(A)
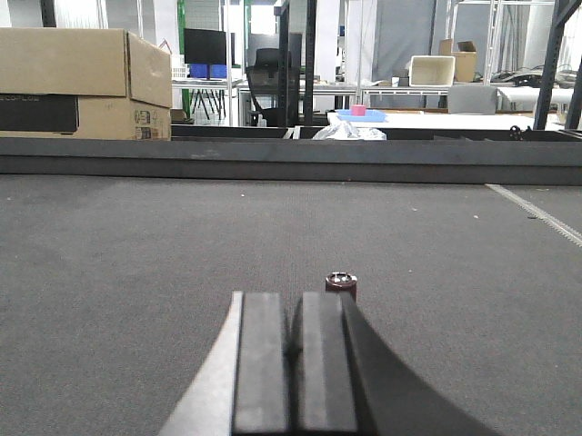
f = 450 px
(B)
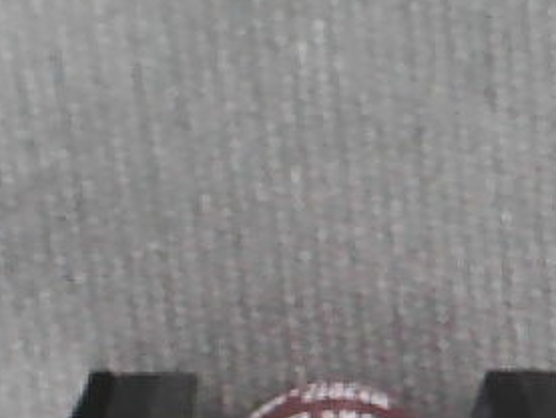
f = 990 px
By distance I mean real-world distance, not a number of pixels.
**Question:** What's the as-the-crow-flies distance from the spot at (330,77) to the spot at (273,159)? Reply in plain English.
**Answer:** Straight line: 1.2 cm.

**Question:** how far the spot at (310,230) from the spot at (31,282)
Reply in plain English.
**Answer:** I get 3.5 cm.

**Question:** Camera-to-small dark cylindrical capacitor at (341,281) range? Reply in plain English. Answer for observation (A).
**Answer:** That's 41.6 cm.

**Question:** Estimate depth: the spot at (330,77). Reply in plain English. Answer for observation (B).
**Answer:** It's about 11.8 cm away.

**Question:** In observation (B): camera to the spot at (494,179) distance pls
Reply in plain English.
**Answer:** Estimated at 12.0 cm.

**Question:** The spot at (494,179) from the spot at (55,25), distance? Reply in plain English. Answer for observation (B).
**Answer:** I'd say 5.6 cm.

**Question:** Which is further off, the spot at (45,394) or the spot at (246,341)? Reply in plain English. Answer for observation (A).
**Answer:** the spot at (45,394)

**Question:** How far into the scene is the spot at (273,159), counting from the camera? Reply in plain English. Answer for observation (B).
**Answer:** It's about 12.1 cm away.

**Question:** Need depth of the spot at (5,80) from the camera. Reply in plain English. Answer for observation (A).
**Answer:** 90.7 cm, roughly.

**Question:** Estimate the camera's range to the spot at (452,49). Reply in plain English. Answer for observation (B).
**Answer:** The spot at (452,49) sits about 11.6 cm away.

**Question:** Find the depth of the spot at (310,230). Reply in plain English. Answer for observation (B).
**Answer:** Roughly 12.3 cm from the viewpoint.

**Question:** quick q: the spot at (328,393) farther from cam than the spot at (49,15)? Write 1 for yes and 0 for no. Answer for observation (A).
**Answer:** 0

